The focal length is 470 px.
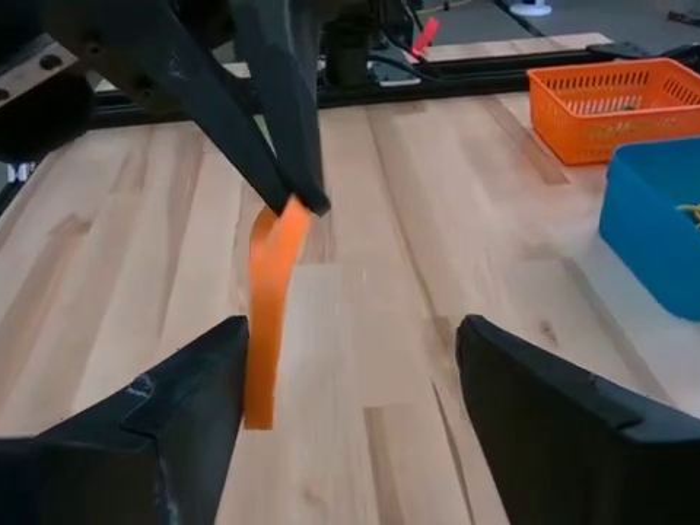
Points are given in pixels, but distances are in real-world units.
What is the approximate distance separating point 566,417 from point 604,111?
1.817ft

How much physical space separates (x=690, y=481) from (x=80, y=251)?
42.8cm

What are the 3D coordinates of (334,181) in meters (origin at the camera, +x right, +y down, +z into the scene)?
(-0.016, -0.078, 0.457)

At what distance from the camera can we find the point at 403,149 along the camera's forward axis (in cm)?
50.2

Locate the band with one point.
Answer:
(266, 315)

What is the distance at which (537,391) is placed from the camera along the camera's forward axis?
7.8 centimetres

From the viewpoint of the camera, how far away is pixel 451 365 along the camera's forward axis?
0.30 meters

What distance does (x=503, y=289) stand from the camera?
34.8 centimetres

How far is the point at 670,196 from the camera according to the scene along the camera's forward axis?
0.40m

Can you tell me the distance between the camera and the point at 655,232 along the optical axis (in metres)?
0.33

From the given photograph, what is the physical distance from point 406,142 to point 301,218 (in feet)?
1.40

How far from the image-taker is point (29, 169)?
1.594 feet

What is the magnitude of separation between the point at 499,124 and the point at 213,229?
0.34 m

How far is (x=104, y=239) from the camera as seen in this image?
0.40 metres

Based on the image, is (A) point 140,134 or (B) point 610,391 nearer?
(B) point 610,391

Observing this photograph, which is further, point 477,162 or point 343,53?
point 343,53

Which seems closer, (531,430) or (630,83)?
(531,430)

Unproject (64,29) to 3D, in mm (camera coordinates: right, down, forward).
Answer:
(-71, -58, 112)
